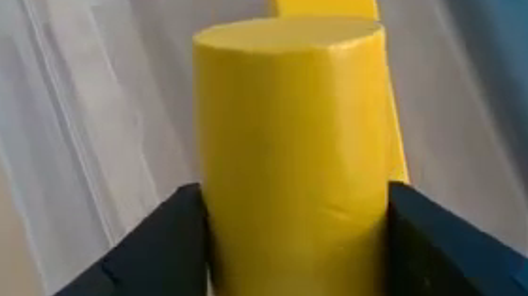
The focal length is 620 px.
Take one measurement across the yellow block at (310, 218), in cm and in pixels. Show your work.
Physical span ~ 2.6 cm
Opposite edges: (210, 218), (383, 218)
Span in the image = 383 - 210 = 173 px
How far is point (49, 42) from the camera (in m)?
0.19
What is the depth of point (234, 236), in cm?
9.2
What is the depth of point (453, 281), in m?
0.07
